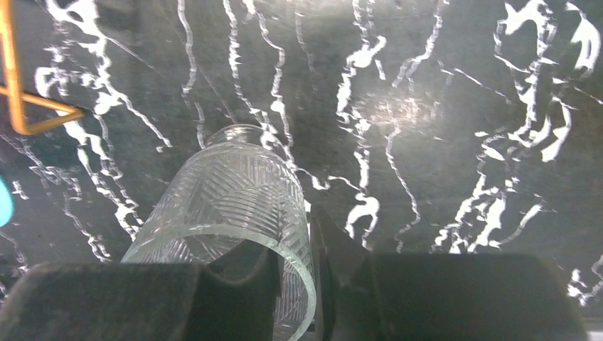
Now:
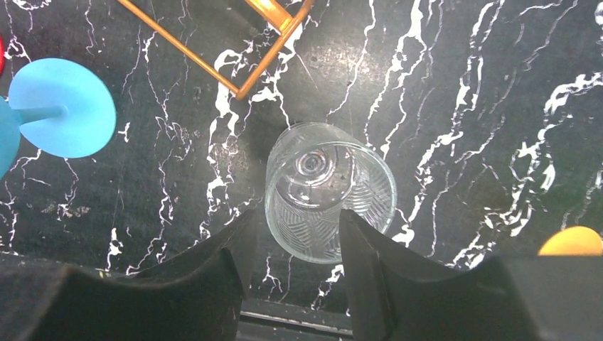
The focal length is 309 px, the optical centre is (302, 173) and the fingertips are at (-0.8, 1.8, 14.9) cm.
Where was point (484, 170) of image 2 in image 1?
[450, 80]
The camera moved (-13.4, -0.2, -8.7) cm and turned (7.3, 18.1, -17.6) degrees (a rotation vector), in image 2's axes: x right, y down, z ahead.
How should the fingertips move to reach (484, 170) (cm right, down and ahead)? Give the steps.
Match in image 1: (450, 80)
Lens distortion: small
Without the rotation = (450, 80) rotated by (-7.3, -18.1, 17.6) degrees = (355, 157)
Parallax in x = 355 - 484 = -129 px
Pixels from centre = 355 - 302 = 53 px
Depth = (focal length · move right - pixels from centre · move ahead) / parallax = (309 · (-13.4) - 53 · (-8.7)) / (-129) = (-4140.6 - (-461.1)) / (-129) = -3679.5 / (-129) = 28.5 cm
Right of the camera ≈ 17.0 cm
Down from the camera ≈ -0.3 cm
From the fingertips = (right, down, depth) - fingertips = (17.0, -0.3, 28.5) - (-0.8, 1.8, 14.9) = (17.8, -2.1, 13.6) cm
Is that point where the fingertips would close? no
